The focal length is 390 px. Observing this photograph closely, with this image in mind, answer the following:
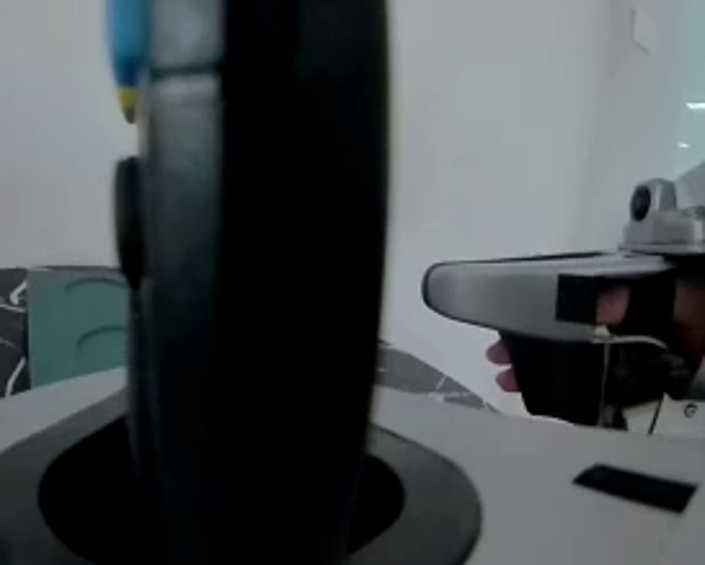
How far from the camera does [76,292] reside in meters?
0.32

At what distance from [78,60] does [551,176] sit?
0.92m

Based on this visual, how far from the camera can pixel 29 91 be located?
0.39m

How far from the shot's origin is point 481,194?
75.9cm

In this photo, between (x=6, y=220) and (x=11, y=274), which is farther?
(x=6, y=220)

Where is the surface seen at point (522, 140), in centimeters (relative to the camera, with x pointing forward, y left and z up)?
(75.4, -34.7, 25.6)

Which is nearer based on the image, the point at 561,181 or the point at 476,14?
the point at 476,14

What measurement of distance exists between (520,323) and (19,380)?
0.37 metres

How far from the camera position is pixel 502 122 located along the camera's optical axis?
0.72 m

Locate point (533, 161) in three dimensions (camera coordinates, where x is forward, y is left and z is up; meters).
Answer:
(0.782, -0.374, 0.222)

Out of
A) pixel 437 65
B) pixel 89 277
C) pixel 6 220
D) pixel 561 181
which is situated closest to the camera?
pixel 89 277

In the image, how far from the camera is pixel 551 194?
83.5 cm

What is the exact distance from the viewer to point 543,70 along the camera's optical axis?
2.357ft

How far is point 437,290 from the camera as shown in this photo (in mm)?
202

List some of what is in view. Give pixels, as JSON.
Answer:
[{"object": "black remote control", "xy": [251, 21]}]

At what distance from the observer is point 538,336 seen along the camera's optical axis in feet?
0.59

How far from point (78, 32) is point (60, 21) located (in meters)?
0.03

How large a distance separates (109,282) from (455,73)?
0.64 meters
